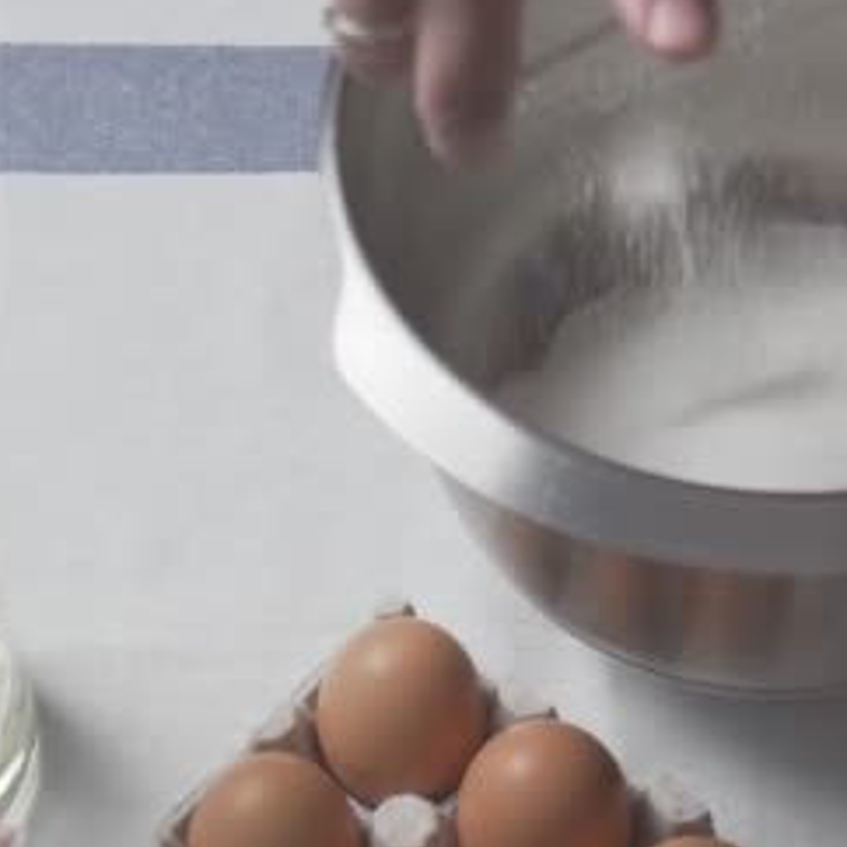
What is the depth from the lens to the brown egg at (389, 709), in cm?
57.5
